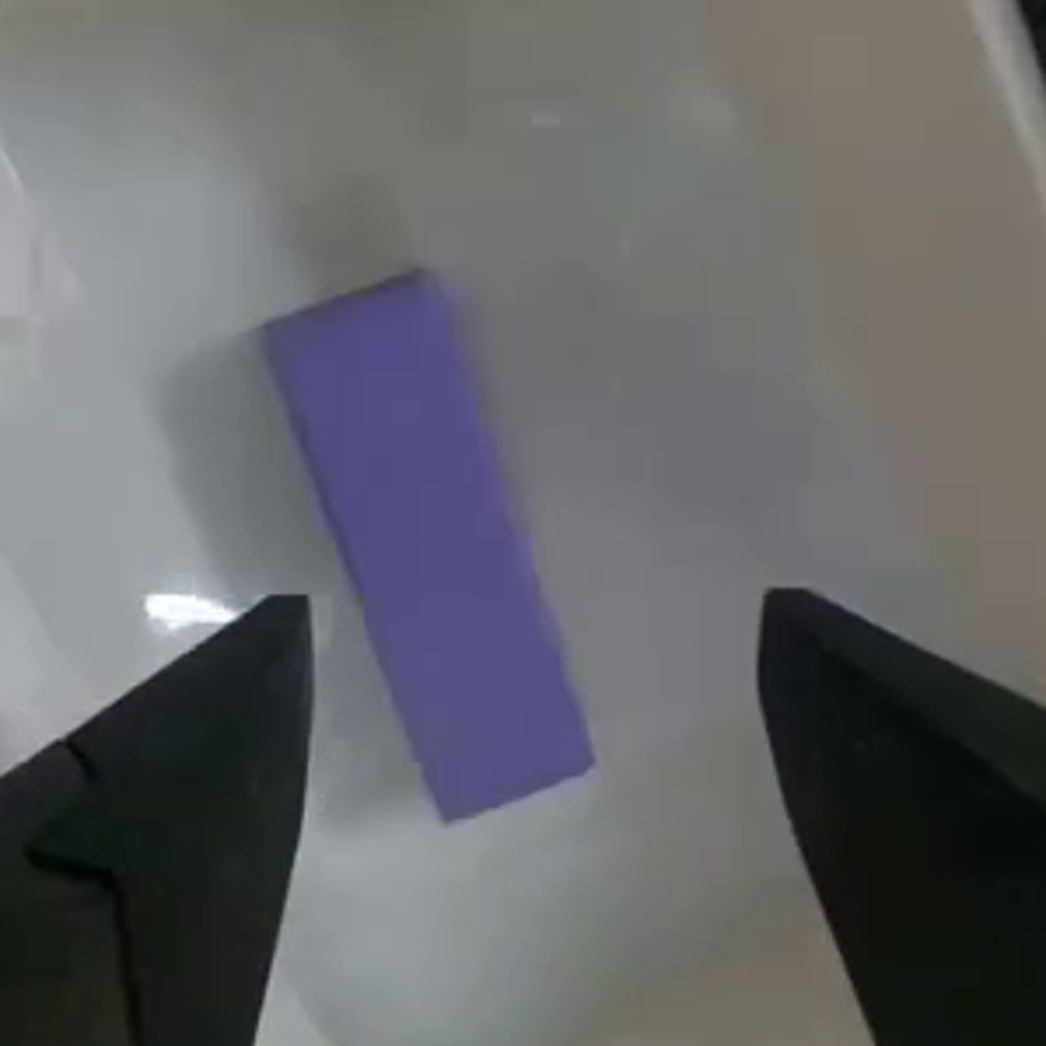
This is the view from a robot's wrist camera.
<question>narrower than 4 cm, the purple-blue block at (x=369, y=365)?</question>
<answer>yes</answer>
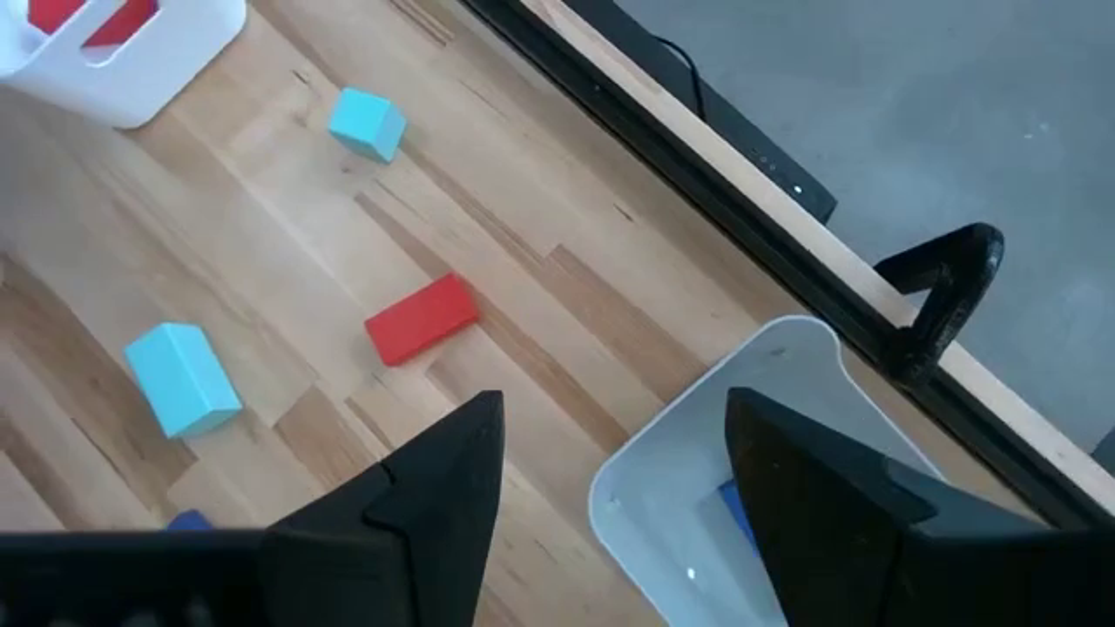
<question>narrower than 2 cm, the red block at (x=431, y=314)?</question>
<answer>no</answer>
